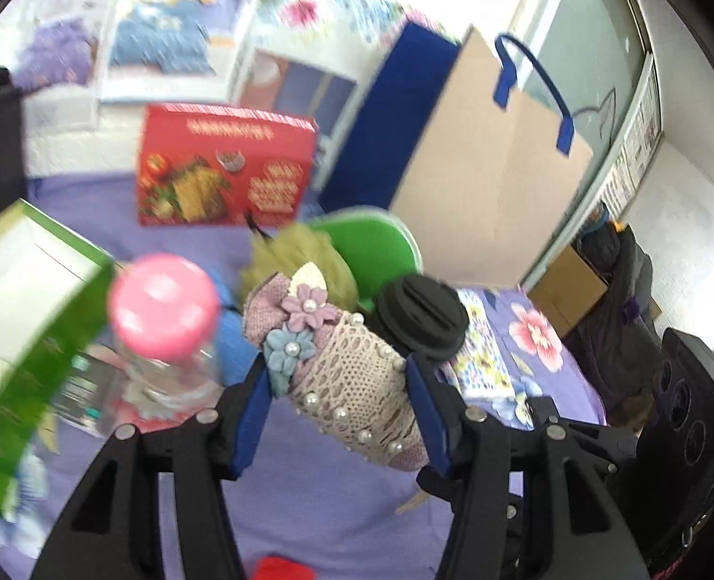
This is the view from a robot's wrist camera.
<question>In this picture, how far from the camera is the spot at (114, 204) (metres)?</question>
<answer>0.320m</answer>
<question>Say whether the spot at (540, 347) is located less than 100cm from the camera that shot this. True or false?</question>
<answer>true</answer>
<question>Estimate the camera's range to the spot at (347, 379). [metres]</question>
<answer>0.112m</answer>
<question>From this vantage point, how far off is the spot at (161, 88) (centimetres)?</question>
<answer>27.4cm</answer>
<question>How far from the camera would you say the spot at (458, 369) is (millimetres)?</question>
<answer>338mm</answer>
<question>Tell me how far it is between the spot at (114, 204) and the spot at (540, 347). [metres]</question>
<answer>0.797m</answer>
